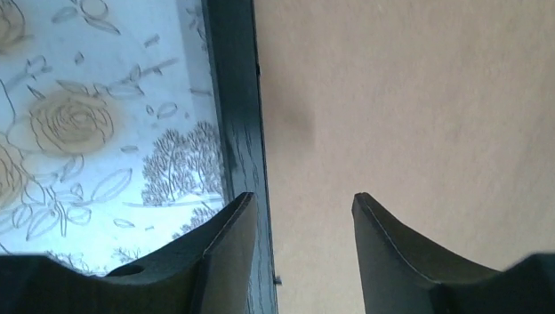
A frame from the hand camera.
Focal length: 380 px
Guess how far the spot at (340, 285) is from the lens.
9.6 in
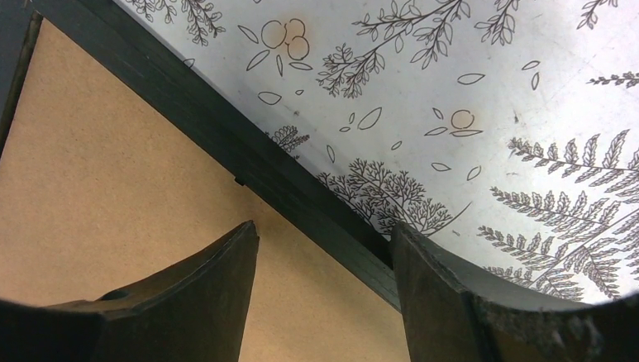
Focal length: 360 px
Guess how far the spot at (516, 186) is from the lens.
5.1 in
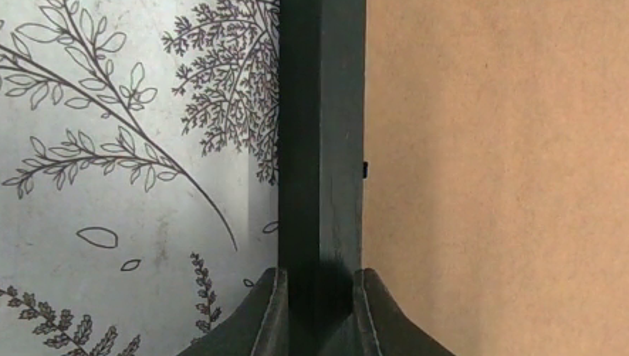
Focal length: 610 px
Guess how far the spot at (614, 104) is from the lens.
10.5 in
